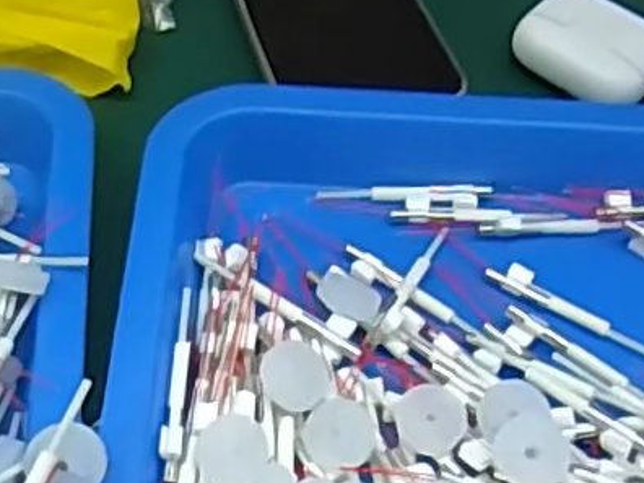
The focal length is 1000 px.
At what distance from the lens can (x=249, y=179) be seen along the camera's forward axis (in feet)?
1.19

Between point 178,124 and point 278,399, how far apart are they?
0.352 feet

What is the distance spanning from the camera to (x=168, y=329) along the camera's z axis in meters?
0.31

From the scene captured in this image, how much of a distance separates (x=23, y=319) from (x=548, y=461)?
0.16 metres

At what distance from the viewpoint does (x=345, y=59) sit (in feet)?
1.32

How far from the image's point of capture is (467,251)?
357 mm

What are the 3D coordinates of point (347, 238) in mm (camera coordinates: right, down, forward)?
(9, -1, 352)

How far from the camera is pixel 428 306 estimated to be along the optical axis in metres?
0.34

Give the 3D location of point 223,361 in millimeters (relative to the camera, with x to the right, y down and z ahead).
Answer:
(-31, 37, 309)

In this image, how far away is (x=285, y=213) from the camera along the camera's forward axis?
0.35 meters

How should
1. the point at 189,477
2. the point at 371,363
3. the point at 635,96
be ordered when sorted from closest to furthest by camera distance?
the point at 189,477 → the point at 371,363 → the point at 635,96

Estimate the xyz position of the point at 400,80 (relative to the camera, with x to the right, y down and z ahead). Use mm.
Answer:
(31, -64, 396)

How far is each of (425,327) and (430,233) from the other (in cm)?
4.1

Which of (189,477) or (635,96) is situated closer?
(189,477)

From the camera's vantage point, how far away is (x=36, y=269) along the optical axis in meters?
0.30

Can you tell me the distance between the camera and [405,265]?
0.35 meters

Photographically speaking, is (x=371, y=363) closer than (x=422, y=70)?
Yes

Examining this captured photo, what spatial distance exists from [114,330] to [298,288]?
0.230 feet

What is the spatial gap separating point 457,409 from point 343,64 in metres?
0.16

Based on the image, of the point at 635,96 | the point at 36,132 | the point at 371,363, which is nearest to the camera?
the point at 371,363

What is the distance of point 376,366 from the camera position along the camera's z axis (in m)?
0.32

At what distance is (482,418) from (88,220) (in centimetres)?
14.0
